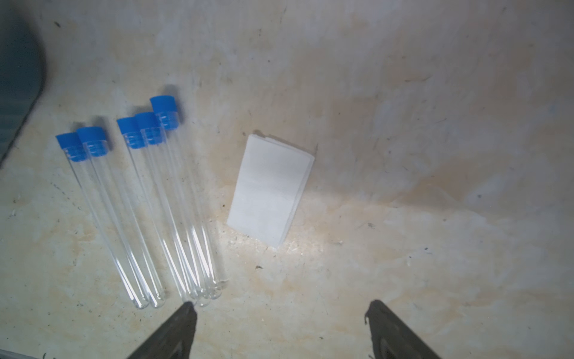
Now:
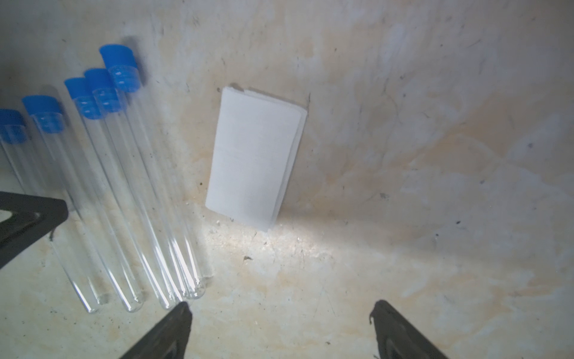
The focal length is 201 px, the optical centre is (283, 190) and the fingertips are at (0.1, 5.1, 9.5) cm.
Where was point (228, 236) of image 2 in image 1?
[243, 249]
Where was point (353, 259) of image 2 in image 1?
[344, 272]
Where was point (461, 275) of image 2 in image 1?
[427, 288]
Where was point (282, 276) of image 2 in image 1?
[287, 283]
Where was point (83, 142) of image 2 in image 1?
[123, 164]
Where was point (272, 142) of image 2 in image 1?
[285, 178]
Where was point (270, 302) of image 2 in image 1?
[275, 303]
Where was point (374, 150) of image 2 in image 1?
[365, 190]
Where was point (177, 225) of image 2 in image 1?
[200, 237]
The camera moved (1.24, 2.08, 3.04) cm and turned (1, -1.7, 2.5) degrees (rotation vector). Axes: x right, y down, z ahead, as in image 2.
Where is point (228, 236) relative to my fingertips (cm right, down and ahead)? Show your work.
Match in image 1: (243, 249)
Lens distortion: small
Without the rotation = (243, 249) rotated by (-1, 1.7, -2.5) degrees = (252, 254)
Shift in x = 252 − 228 = 24 px
Pixels from centre = 252 − 283 = -31 px
Depth = (focal length × move right − pixels from centre × move ahead) ÷ shift = (201 × 1.24 − (-31) × 3.04) ÷ 24 = (249.24 − (-94.24)) ÷ 24 = 343.48 ÷ 24 = 14.3 cm
Right of the camera ≈ -3.9 cm
Down from the camera ≈ 3.0 cm
From the fingertips = (right, down, depth) − fingertips = (-3.9, 3.0, 14.3) − (0.1, 5.1, 9.5) = (-4.0, -2.1, 4.8) cm
Is that point where the fingertips would close? no
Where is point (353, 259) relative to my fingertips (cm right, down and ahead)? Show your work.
Match in image 1: (344, 272)
Lens distortion: small, but non-square pixels can throw off triangulation
Depth ≈ 12.9 cm
Right of the camera ≈ 4.5 cm
Down from the camera ≈ 4.1 cm
From the fingertips = (right, down, depth) − fingertips = (4.5, 4.1, 12.9) − (0.1, 5.1, 9.5) = (4.4, -1.0, 3.4) cm
Is that point where the fingertips would close? no
